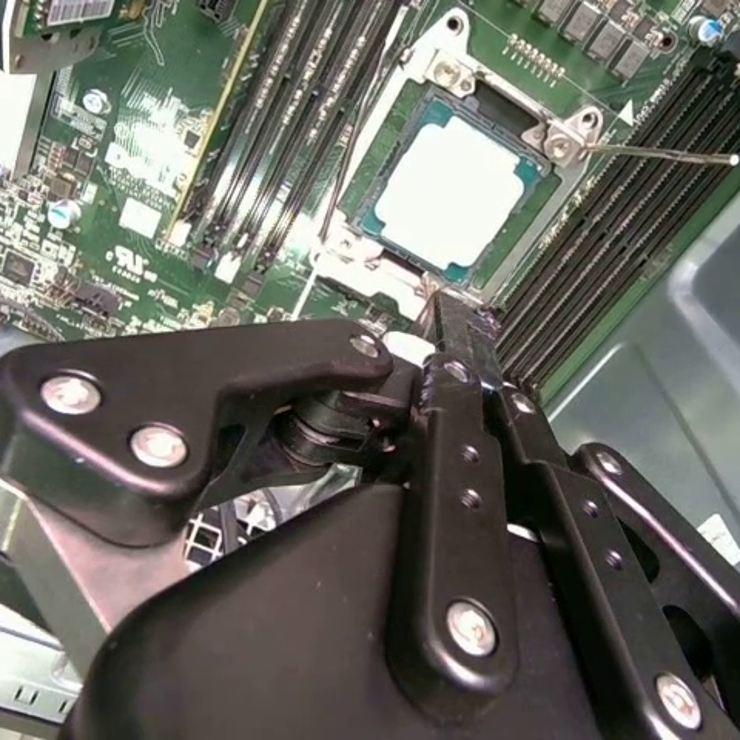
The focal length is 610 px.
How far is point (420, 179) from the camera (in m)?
0.213
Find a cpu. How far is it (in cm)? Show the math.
Location: (450, 193)
Opposite edges: (417, 257), (488, 136)
Size in pixels = √((488 − 417)² + (257 − 136)²) = 140 px
Actual size ≈ 5.0 cm
Distance from the camera = focal length × actual size / size in pixels = 610 × 5.0 / 140 = 21.8 cm
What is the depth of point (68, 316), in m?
0.253
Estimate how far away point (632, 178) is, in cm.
22.1
